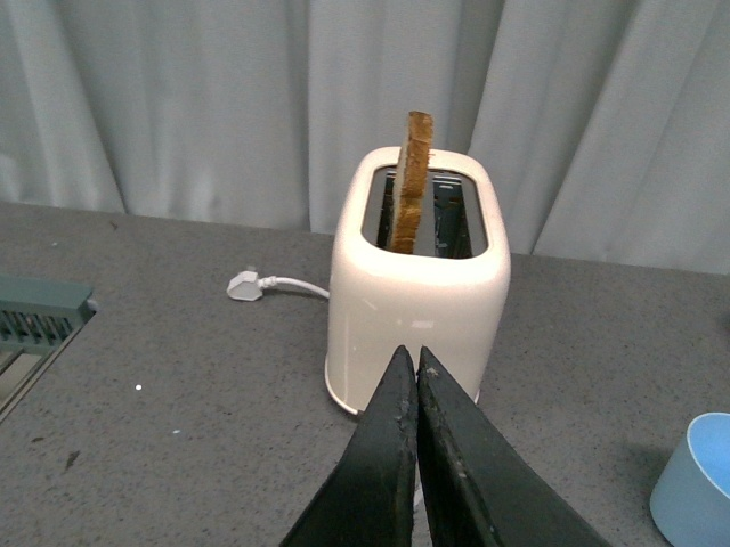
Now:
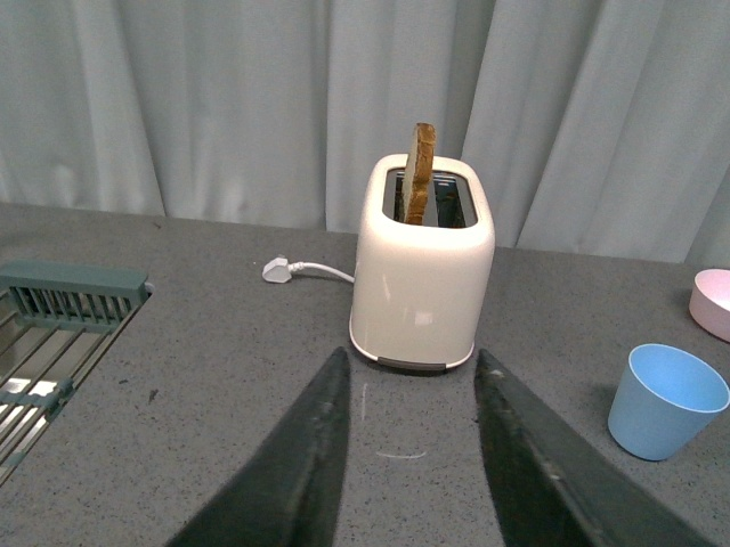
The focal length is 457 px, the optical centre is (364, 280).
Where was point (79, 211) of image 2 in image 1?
[25, 206]
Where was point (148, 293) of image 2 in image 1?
[92, 311]
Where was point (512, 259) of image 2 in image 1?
[528, 269]
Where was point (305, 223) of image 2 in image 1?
[286, 222]
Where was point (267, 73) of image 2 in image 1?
[233, 44]
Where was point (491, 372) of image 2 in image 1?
on the gripper
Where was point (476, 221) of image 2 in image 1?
[485, 245]
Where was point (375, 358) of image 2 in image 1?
[355, 411]
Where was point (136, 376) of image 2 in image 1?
[55, 431]
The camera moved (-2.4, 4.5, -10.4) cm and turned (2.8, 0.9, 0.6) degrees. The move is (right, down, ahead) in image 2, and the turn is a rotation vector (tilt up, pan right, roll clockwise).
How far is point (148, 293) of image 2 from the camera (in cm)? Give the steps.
In image 1: (92, 311)
Lens distortion: small
Without the rotation = (92, 311) rotated by (-2.8, -0.9, -0.6) degrees = (81, 337)
Parallax in x = 81 - 148 = -67 px
Pixels from centre = 81 - 364 = -283 px
Depth = (focal length * move right - pixels from centre * move ahead) / parallax = (457 * (-2.4) - (-283) * (-10.4)) / (-67) = (-1096.8 - 2943.2) / (-67) = -4040 / (-67) = 60.3 cm
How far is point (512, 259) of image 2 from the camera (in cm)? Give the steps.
In image 1: (528, 269)
Lens distortion: small
Without the rotation = (528, 269) rotated by (-2.8, -0.9, -0.6) degrees = (520, 290)
Parallax in y = 290 - 259 = 31 px
Pixels from centre = 290 - 280 = 10 px
Depth = (focal length * move down - pixels from centre * move ahead) / parallax = (457 * 4.5 - 10 * (-10.4)) / 31 = (2056.5 - (-104)) / 31 = 2160.5 / 31 = 69.7 cm
